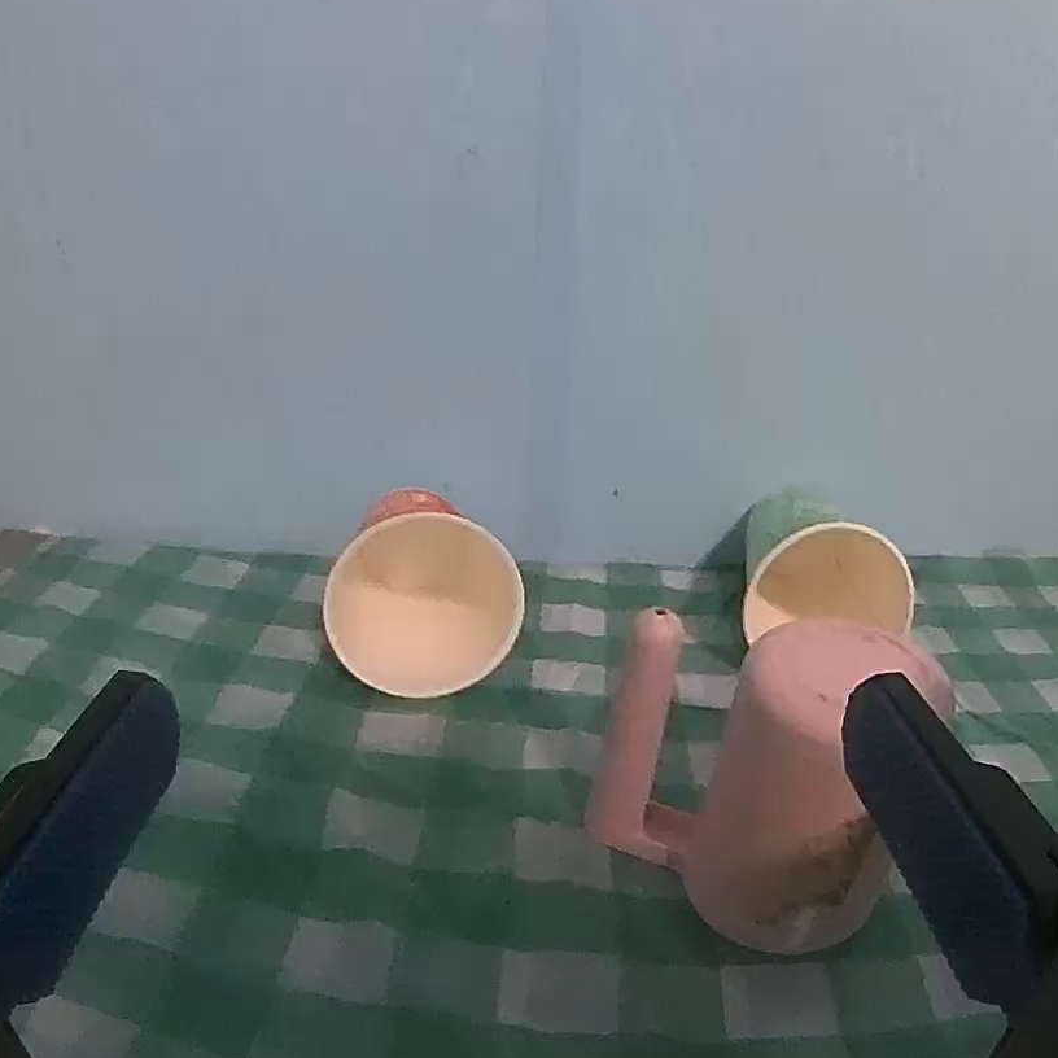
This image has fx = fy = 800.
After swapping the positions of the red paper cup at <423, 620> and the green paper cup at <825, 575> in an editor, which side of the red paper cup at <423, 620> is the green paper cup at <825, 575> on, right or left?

left

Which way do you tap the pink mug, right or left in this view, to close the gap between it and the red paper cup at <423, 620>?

left

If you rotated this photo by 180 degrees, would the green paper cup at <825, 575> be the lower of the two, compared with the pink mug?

yes

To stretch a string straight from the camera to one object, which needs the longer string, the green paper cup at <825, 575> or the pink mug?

the green paper cup

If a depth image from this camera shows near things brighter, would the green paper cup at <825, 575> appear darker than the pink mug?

yes

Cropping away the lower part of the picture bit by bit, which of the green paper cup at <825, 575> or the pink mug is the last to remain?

the green paper cup

